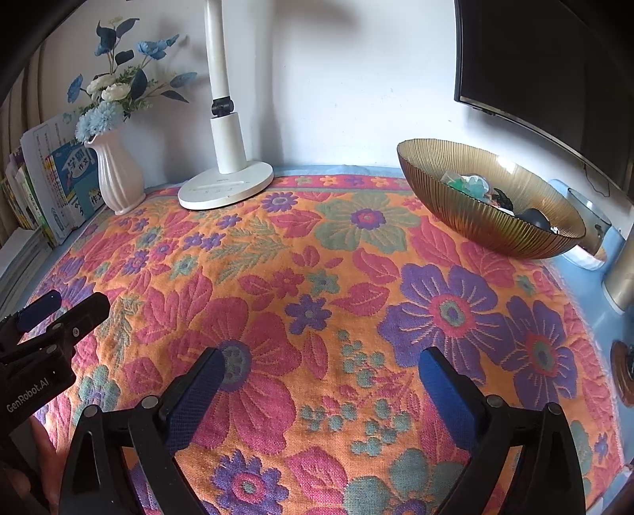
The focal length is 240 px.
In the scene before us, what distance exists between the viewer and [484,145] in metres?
0.355

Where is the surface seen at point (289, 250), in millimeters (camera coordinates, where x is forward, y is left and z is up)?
(227, 28, 29)

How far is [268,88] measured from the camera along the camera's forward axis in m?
0.325

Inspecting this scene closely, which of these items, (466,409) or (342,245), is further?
(342,245)

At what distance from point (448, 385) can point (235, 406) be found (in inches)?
4.49

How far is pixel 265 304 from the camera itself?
0.181 m

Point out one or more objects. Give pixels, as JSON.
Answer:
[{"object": "dark screen", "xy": [555, 71]}, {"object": "amber ribbed glass bowl", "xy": [491, 202]}, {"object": "metal cylinder", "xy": [622, 277]}]

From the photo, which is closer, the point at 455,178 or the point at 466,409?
the point at 466,409

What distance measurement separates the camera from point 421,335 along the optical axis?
0.507 ft

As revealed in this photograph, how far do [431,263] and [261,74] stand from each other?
0.413 meters

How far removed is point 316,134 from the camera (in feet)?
1.278

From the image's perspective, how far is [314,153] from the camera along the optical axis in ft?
1.368

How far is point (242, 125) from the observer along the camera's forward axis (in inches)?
14.77

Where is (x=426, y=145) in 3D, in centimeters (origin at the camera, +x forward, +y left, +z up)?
(30.4, -16.1, 20.5)

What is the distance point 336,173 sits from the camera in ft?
1.135

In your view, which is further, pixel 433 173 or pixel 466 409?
pixel 433 173

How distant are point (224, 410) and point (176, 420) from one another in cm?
6.7

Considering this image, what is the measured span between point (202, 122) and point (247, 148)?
112 mm
